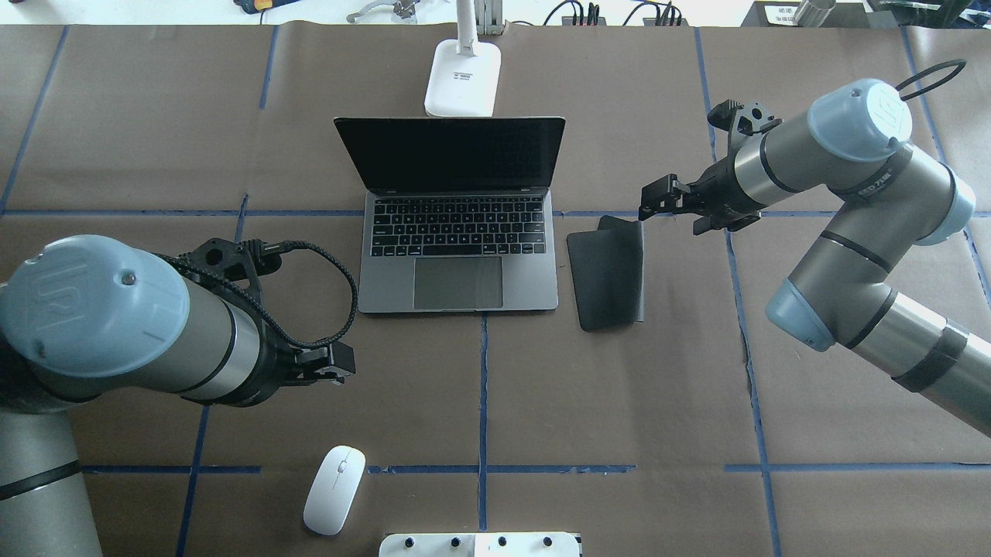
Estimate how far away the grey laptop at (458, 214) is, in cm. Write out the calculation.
Opposite edges: (363, 214), (552, 214)
Actual span ≈ 31.1 cm
Apparent span = 552 − 363 = 189 px
Focal length ≈ 540 px
Depth = focal length × actual span ÷ apparent span = 540 × 31.1 ÷ 189 = 88.9 cm
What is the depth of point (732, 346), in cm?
82.2
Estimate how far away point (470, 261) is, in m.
0.858
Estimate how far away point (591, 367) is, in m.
0.809
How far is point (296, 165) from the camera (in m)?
0.930
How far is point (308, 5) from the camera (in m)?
1.194
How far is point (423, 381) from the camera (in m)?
0.797
